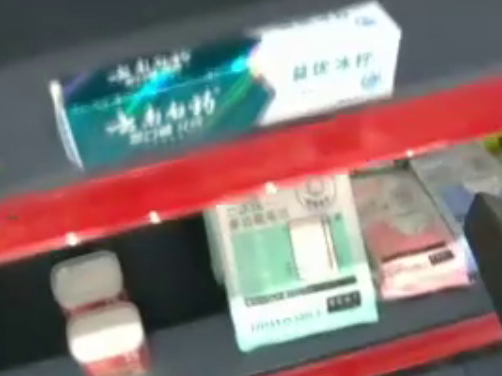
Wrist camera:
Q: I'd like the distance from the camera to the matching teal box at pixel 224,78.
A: 37 cm
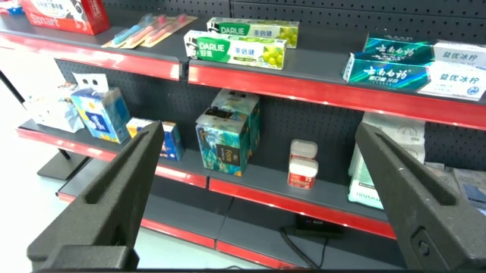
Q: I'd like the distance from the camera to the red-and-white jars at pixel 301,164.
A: 73 cm
